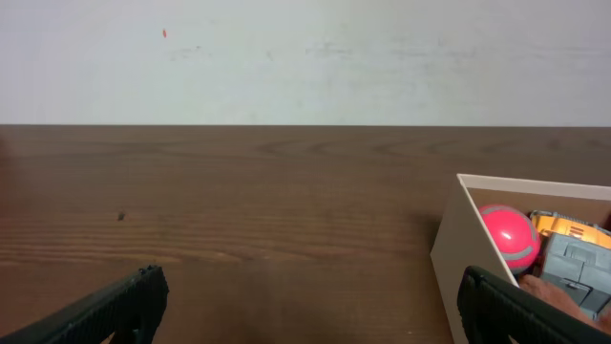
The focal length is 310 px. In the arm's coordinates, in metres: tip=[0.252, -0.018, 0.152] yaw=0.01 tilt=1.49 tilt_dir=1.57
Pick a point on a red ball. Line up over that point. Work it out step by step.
Red ball: at (512, 229)
Where the gripper would land: below the picture
Gap right in the picture ≈ 0.159 m
Gap up in the picture ≈ 0.112 m
Picture right, in the arm's axes = (cos(yaw), sin(yaw)) = (cos(0.01), sin(0.01)) = (1.000, 0.010)
Picture up, in the arm's axes = (-sin(yaw), cos(yaw)) = (-0.010, 1.000)
Move = gap right × picture right + gap up × picture up = 0.159 × (1.000, 0.010) + 0.112 × (-0.010, 1.000) = (0.158, 0.114) m
Target = tip + move = (0.252, -0.018) + (0.158, 0.114) = (0.410, 0.096) m
Length of the move = √(0.158² + 0.114²) = 0.195 m
Lined up already (within 0.02 m)? 0.195 ≥ 0.02, so no
